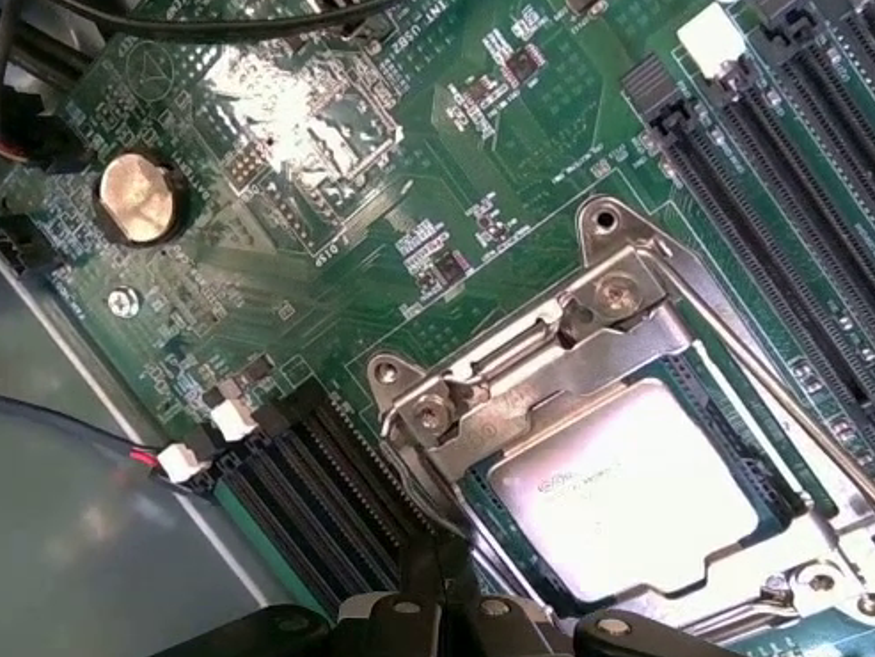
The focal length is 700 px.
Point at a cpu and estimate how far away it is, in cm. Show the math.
Pixel: (632, 494)
Endpoints: (547, 560), (712, 444)
Apparent size = √((712 − 547)² + (560 − 444)²) = 202 px
Real size ≈ 4.3 cm
Depth = focal length × real size / apparent size = 700 × 4.3 / 202 = 14.9 cm
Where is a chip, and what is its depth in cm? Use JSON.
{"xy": [295, 107], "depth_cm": 14.7}
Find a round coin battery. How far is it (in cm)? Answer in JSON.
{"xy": [142, 199], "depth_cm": 16.0}
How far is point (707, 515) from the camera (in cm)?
13.9
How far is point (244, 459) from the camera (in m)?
0.165
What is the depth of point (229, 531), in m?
0.185
